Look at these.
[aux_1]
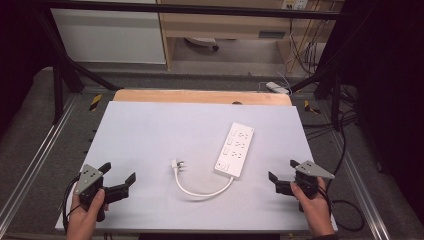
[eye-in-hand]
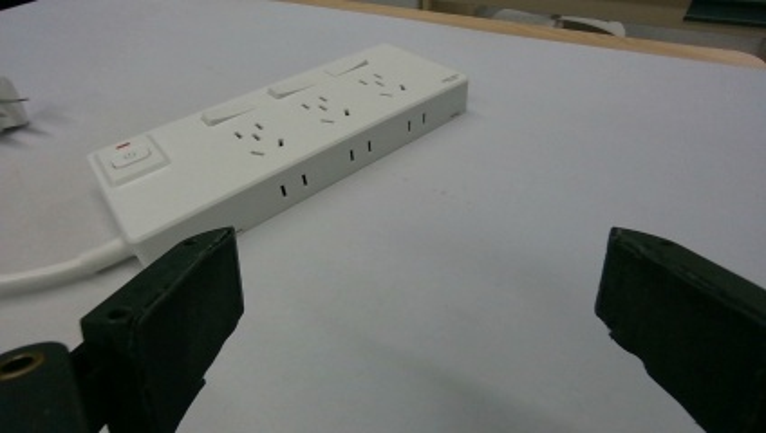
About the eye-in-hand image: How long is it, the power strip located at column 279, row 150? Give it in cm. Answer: Roughly 20.7 centimeters
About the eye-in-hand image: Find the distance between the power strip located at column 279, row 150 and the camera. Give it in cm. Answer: Roughly 20.1 centimeters
